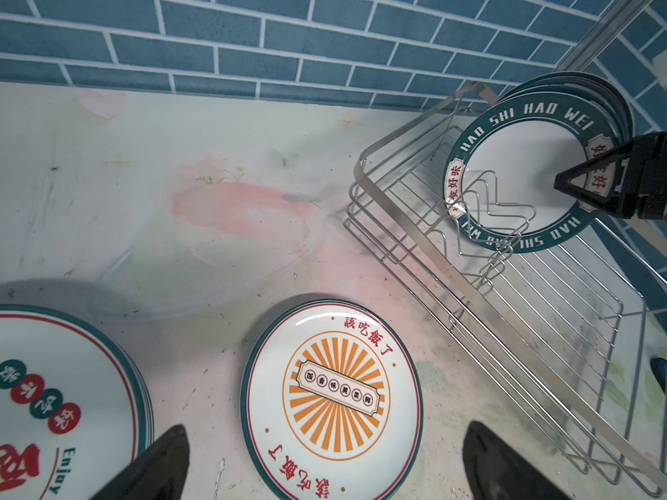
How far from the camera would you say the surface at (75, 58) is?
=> 359mm, roughly.
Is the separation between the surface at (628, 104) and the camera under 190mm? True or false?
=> False.
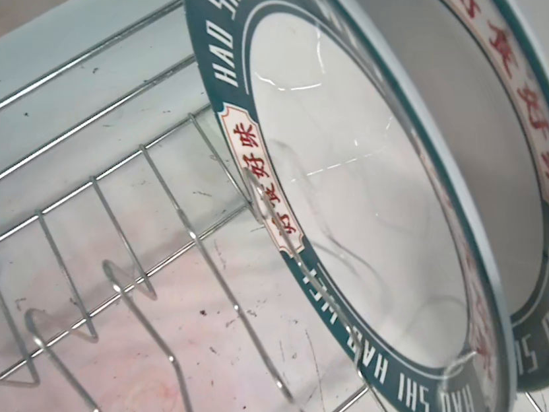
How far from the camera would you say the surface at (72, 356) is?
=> 286mm, roughly.
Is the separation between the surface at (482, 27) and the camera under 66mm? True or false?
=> False.
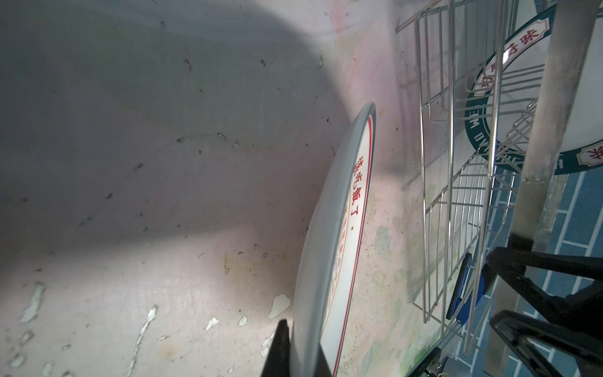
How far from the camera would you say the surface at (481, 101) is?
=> 289mm, roughly.
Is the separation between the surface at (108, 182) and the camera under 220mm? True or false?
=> True.
